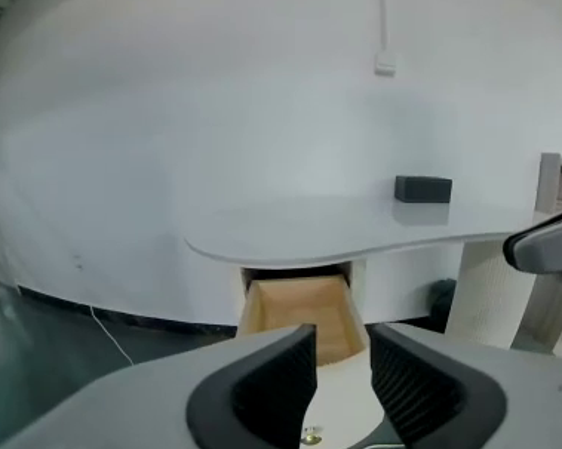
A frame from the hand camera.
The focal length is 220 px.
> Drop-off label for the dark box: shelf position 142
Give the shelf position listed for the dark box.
The listed shelf position is 142.
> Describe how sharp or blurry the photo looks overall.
The photo looks rather soft and slightly blurry.
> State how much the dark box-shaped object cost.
The photo can't show what it cost, so I can't tell.
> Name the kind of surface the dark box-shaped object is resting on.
A glossy white tabletop
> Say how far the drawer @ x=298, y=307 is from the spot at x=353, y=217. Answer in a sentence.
They're about 28.0 cm apart.
